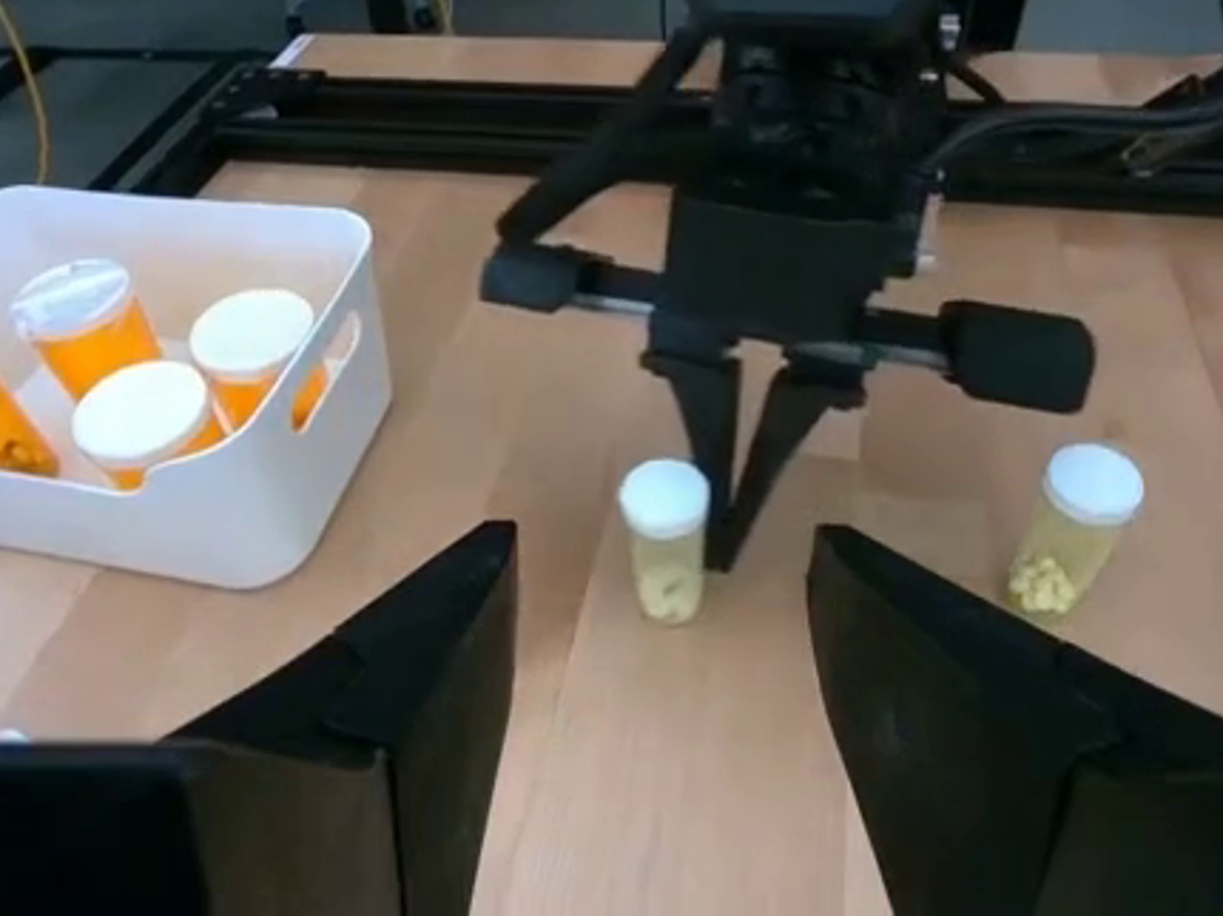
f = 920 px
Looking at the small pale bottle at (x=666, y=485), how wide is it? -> 0.9in
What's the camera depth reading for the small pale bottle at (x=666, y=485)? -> 11.0in
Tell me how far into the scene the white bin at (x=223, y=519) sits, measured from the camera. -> 12.2in
